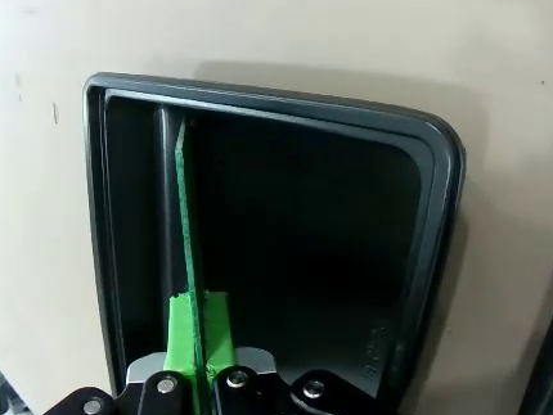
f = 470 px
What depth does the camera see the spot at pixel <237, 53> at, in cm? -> about 15.0cm
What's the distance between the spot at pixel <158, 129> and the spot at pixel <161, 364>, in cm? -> about 9.5cm
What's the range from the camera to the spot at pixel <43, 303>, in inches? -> about 13.2in
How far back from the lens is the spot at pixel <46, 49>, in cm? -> about 23.2cm
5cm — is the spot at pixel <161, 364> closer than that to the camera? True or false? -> false
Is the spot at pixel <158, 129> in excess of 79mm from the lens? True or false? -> true
